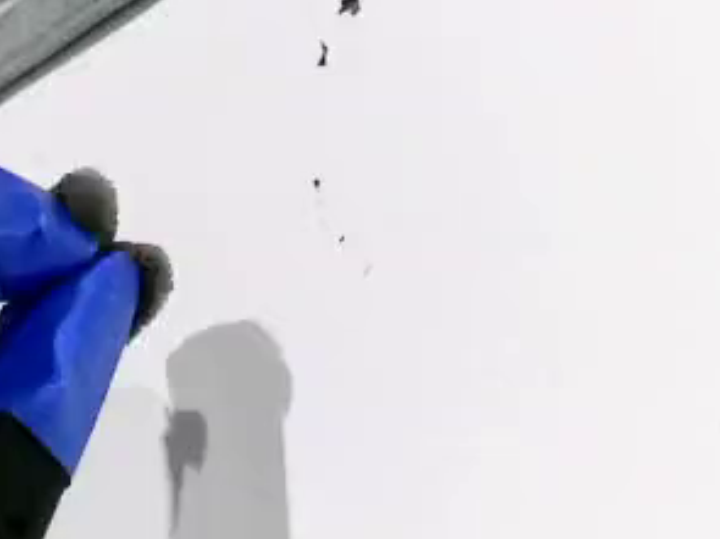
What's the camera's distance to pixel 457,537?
13.3 centimetres
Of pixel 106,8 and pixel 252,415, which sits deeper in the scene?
Pixel 106,8
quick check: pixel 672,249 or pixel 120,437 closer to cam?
Pixel 672,249
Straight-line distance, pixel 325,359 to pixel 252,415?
1.3 centimetres
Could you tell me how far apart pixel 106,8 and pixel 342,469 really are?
9.3 centimetres
